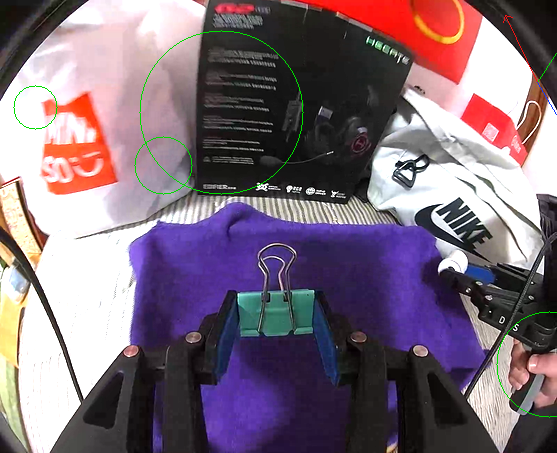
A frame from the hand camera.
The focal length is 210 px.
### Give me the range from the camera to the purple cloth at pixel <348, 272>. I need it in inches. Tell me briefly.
Around 8.6 inches.

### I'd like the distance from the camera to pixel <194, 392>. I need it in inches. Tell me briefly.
Looks like 1.9 inches.

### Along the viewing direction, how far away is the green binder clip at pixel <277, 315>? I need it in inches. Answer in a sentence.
It's roughly 4.4 inches from the lens.

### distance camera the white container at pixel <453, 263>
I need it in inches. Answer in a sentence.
I'd say 6.0 inches.

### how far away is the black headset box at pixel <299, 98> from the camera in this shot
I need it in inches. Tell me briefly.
Somewhere near 6.8 inches.

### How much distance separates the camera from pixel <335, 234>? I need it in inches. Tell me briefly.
Maybe 8.4 inches.

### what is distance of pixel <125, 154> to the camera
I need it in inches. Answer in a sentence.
I'd estimate 5.2 inches.

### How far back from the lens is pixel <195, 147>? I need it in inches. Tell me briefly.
Approximately 8.6 inches.

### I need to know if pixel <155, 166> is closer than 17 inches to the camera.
Yes

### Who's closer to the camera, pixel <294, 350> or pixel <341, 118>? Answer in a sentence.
Pixel <294, 350> sits closer.

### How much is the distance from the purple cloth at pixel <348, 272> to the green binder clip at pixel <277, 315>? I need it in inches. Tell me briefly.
Roughly 5.2 inches.

